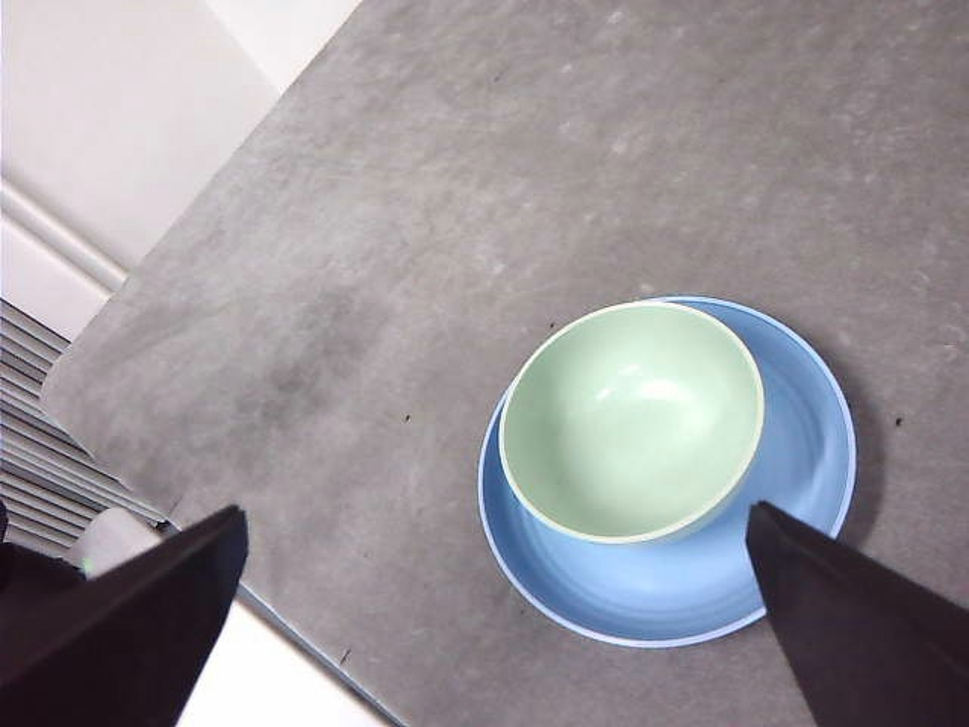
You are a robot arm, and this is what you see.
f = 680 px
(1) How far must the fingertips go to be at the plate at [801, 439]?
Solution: Approximately 276 mm
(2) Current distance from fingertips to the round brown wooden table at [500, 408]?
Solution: Not in view
